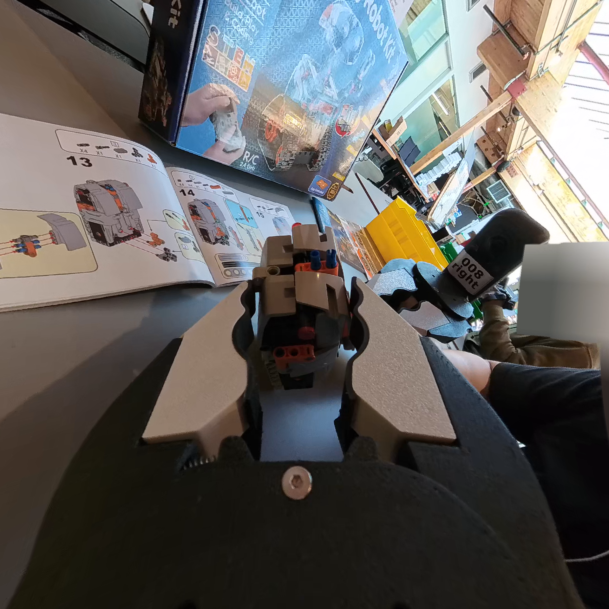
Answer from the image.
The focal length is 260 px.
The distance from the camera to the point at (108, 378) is 134 mm.
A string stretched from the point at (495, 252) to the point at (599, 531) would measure 291 mm.
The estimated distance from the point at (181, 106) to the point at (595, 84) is 7859 mm.
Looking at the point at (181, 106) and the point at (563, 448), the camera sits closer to the point at (181, 106).
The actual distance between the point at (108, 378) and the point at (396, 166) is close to 5029 mm.
